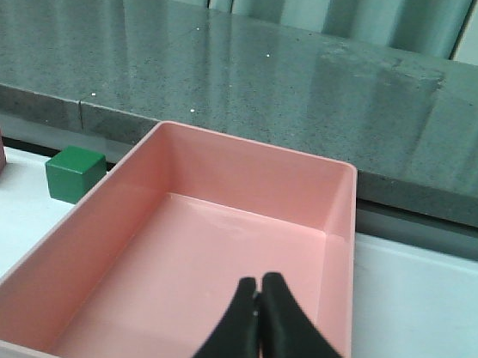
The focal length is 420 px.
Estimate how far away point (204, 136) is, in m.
0.507
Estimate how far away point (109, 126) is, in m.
0.540
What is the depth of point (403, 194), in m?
0.513
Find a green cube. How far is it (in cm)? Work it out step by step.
Position in the image: (76, 169)
Endpoints: (50, 193), (92, 151)
Size in the image = √((92 - 50)² + (193 - 151)²) = 59 px
Real size ≈ 7.2 cm
Depth = focal length · real size / size in the image = 420 · 7.2 / 59 = 51.3 cm
